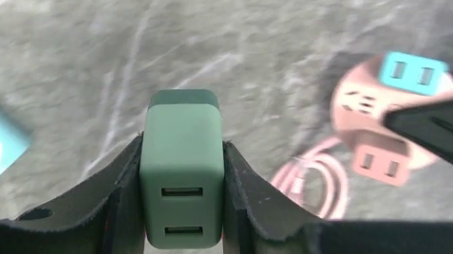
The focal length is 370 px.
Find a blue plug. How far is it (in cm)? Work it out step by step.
Pixel: (405, 72)
Opposite edges: (409, 91), (417, 55)
Apparent size = √((417 − 409)² + (91 − 55)²) = 37 px
True size ≈ 2.7 cm
Distance from the camera = focal length × true size ÷ apparent size = 370 × 2.7 ÷ 37 = 27.0 cm
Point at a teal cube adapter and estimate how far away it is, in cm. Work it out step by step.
Pixel: (181, 172)
Opposite edges: (140, 169), (223, 169)
Apparent size = 223 − 140 = 83 px
True size ≈ 2.4 cm
Distance from the camera = focal length × true size ÷ apparent size = 370 × 2.4 ÷ 83 = 10.7 cm
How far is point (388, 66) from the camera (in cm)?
28.6
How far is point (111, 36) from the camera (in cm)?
27.4
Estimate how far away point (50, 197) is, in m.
0.283
